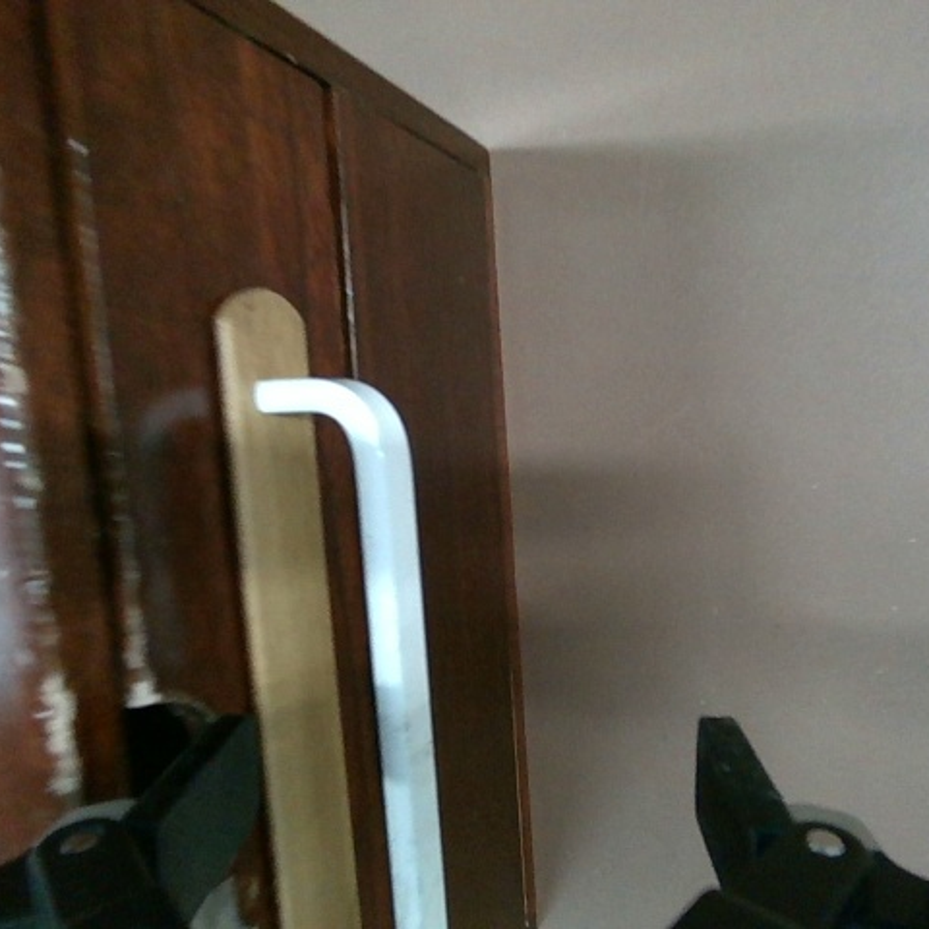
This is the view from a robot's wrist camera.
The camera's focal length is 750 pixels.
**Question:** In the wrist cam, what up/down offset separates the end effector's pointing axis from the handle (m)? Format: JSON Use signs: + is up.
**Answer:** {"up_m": 0.072}

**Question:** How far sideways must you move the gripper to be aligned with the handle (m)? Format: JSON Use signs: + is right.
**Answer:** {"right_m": -0.022}

